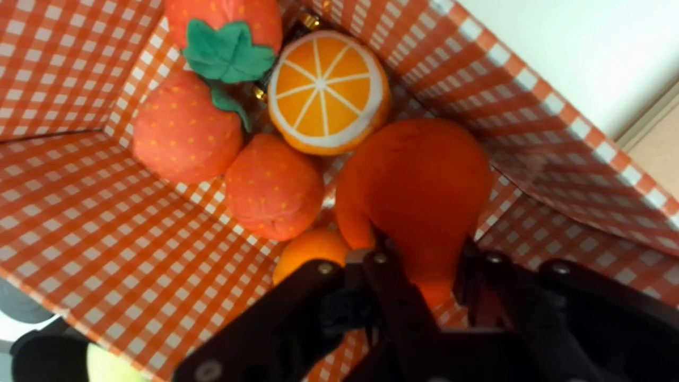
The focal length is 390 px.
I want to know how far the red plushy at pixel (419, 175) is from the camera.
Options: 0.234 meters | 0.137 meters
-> 0.137 meters
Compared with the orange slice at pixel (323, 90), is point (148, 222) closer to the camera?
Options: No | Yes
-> No
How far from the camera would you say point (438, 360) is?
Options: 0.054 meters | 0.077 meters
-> 0.077 meters
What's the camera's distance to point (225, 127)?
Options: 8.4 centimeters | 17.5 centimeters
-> 17.5 centimeters
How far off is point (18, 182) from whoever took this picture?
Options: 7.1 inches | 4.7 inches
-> 7.1 inches
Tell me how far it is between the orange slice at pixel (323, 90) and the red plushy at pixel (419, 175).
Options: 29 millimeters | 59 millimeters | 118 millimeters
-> 59 millimeters
